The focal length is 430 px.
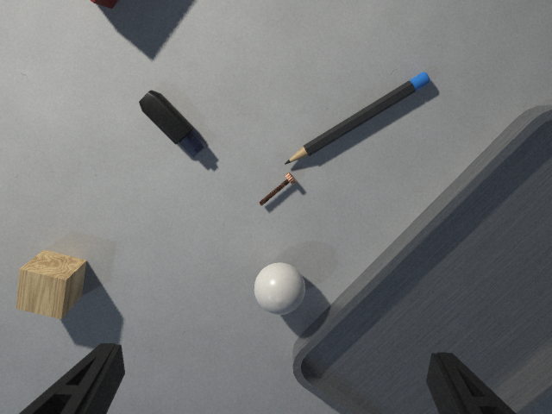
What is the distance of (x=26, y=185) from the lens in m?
0.34

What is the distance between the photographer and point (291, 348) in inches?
14.92

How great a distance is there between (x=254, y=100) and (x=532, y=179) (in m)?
0.21

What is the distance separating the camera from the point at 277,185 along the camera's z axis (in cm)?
33.3

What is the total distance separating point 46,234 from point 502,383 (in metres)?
0.41

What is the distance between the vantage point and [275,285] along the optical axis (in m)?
0.32

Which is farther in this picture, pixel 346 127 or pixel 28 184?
pixel 28 184

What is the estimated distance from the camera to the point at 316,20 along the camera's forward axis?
0.30m

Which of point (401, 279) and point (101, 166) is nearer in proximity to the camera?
point (101, 166)

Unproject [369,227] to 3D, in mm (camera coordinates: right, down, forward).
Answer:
(74, 16, 342)

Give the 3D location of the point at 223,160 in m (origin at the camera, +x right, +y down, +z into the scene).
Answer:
(-0.039, -0.035, 0.328)

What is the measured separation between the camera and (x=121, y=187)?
0.34m

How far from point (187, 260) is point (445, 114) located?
0.745 feet

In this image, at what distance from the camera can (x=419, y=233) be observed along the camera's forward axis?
0.32m

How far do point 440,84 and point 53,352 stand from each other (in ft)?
1.28

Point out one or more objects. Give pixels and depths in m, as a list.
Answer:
- block [50, 284]: 0.324 m
- tray [450, 291]: 0.355 m
- ball [279, 288]: 0.319 m
- bolt [274, 191]: 0.328 m
- plug [171, 122]: 0.307 m
- pencil [362, 116]: 0.307 m

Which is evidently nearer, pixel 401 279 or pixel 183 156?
pixel 183 156

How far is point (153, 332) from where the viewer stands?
37.7 cm
